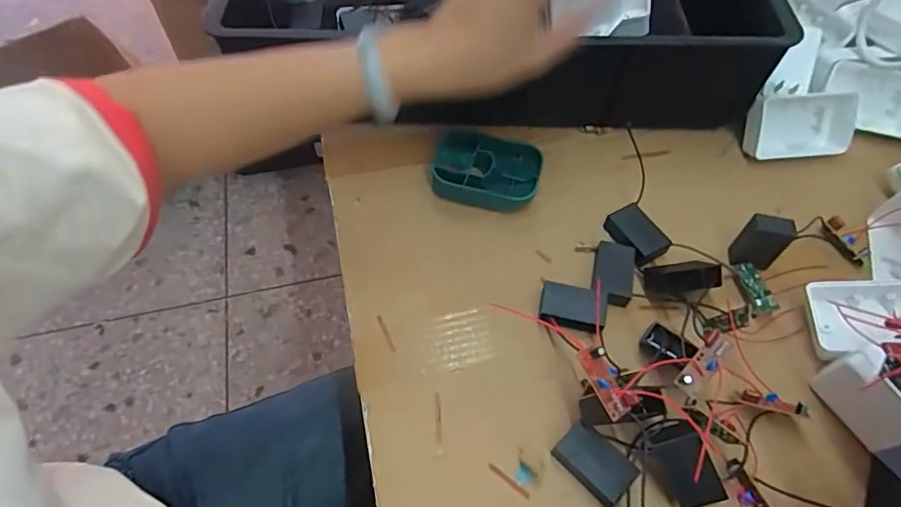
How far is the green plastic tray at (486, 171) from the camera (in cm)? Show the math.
Opposite edges: (432, 160), (538, 184)
Actual size: about 9.7 cm
Size in the image = sqrt((538 - 432)^2 + (184 - 160)^2) = 109 px
Focal length: about 530 px
Depth = focal length * actual size / size in the image = 530 * 9.7 / 109 = 47.2 cm
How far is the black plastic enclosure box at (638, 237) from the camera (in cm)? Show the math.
Opposite edges: (614, 211), (658, 257)
Actual size: about 5.3 cm
Size in the image = sqrt((658 - 614)^2 + (257 - 211)^2) = 64 px
Depth = focal length * actual size / size in the image = 530 * 5.3 / 64 = 43.9 cm
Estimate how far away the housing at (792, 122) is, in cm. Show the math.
Opposite edges: (744, 129), (855, 123)
Actual size: about 10.3 cm
Size in the image = sqrt((855 - 744)^2 + (129 - 123)^2) = 111 px
Depth = focal length * actual size / size in the image = 530 * 10.3 / 111 = 49.2 cm
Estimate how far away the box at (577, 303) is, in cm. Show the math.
Opposite edges: (539, 300), (606, 314)
Actual size: about 5.2 cm
Size in the image = sqrt((606 - 539)^2 + (314 - 300)^2) = 68 px
Depth = focal length * actual size / size in the image = 530 * 5.2 / 68 = 40.5 cm
